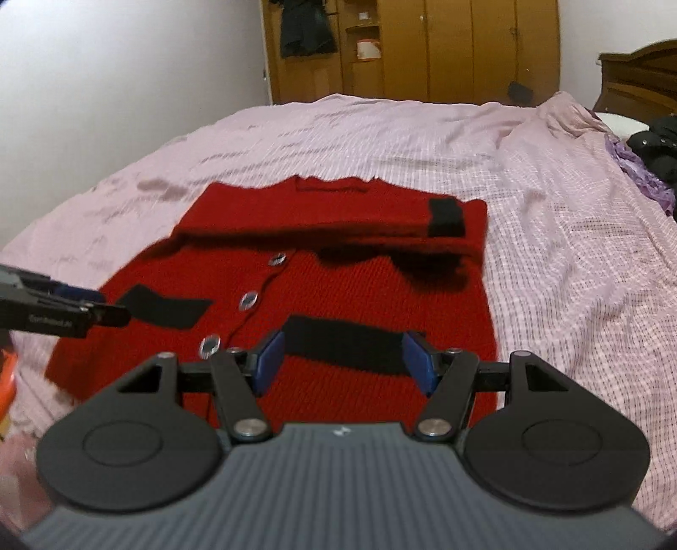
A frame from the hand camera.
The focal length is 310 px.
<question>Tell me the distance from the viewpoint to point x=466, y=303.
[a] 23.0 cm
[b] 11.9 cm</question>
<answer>a</answer>
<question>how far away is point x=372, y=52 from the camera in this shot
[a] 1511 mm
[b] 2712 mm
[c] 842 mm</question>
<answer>b</answer>
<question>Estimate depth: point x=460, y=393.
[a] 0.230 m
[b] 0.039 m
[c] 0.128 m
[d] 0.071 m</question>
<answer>d</answer>
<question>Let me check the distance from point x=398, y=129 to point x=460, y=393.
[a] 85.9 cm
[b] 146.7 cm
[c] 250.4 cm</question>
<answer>a</answer>
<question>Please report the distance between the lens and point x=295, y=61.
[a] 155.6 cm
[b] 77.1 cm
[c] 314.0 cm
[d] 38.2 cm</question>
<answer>c</answer>
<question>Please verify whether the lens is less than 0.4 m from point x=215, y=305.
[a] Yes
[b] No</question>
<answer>a</answer>
